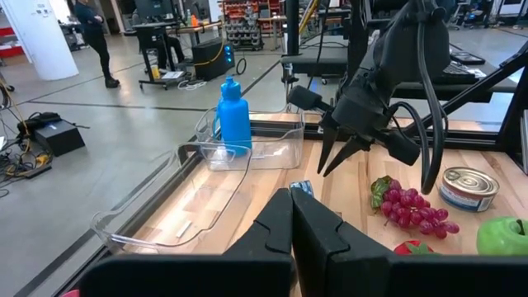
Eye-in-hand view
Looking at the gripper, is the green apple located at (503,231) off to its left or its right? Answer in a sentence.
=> Relative to the end effector, the green apple located at (503,231) falls on the right.
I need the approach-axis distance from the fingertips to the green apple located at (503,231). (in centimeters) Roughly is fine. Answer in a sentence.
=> The fingertips would come level with the green apple located at (503,231) after a forward move of 20 cm.
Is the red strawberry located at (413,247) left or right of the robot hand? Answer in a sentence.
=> Horizontally, the red strawberry located at (413,247) is offset from the gripper to the right.
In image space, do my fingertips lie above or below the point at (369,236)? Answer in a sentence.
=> In the photo, the fingertips are above the point at (369,236).
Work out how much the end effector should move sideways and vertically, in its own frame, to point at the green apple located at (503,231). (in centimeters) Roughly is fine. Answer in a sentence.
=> In the gripper's own frame, pointing the fingers straight at the green apple located at (503,231) calls for a shift of 31 cm right and 17 cm down.
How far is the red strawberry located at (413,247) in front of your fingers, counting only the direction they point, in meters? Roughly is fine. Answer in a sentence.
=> For the fingertips to be even with the red strawberry located at (413,247), the arm must advance 0.19 m.
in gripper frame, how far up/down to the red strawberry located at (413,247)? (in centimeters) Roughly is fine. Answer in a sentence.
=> The up/down offset of the red strawberry located at (413,247) from the tool axis, in the gripper's frame, is 18 cm down.
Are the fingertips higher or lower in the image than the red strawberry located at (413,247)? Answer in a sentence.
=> The fingertips are higher in the image.
